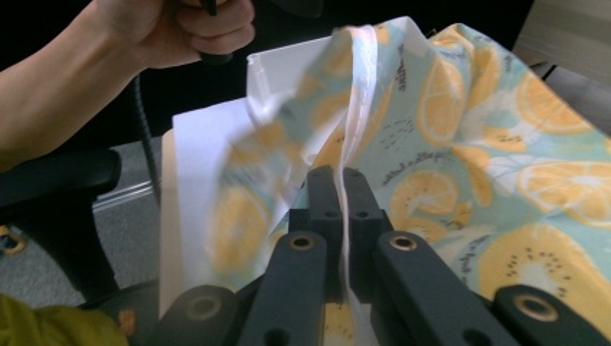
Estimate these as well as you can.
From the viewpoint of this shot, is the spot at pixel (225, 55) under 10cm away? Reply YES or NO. NO
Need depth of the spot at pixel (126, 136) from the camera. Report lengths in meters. approx. 1.385m
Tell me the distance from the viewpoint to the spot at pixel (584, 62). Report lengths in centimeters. approx. 122.5cm
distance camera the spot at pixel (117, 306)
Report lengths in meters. approx. 0.431m
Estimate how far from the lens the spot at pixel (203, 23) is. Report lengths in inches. approx. 7.8in
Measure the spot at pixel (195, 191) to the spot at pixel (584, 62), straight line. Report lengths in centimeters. approx. 155.3cm
